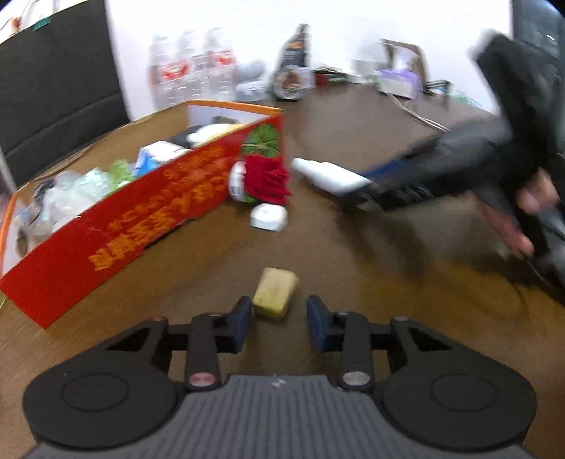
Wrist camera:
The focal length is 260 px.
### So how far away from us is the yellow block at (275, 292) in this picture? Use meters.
Somewhere near 0.163 m.

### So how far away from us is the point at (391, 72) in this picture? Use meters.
Somewhere near 0.571 m.

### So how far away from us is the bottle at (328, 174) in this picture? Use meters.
Somewhere near 0.245 m.

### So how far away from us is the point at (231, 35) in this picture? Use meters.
Somewhere near 0.511 m.

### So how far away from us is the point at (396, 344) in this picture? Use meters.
Somewhere near 0.080 m.

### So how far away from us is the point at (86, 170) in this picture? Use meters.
Somewhere near 0.304 m.

